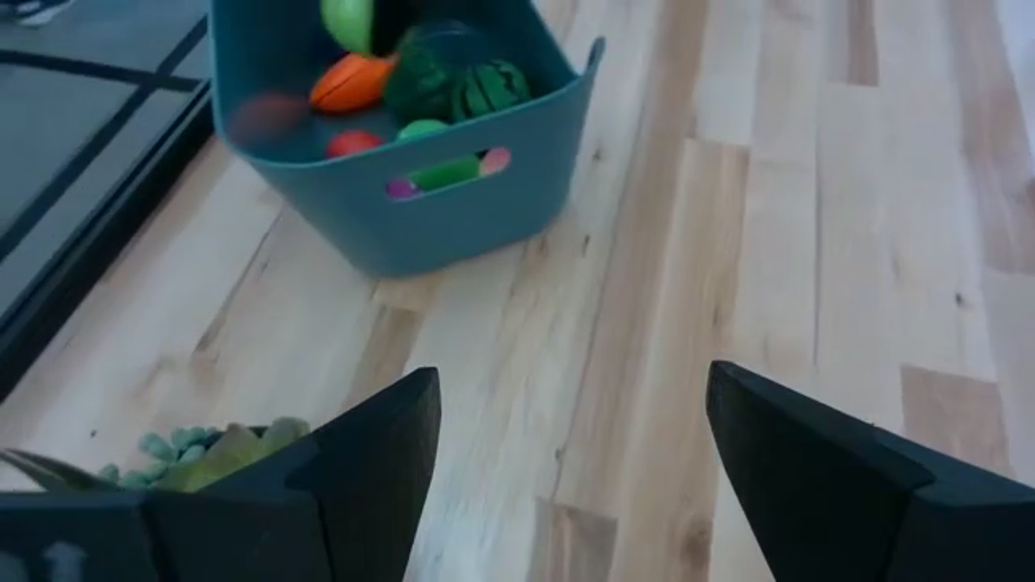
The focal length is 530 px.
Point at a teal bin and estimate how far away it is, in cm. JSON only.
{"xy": [400, 236], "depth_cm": 28.4}
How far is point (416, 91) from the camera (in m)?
0.373
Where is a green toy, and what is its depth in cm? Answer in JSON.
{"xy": [490, 89], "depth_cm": 33.5}
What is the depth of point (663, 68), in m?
0.414
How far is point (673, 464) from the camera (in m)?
0.264
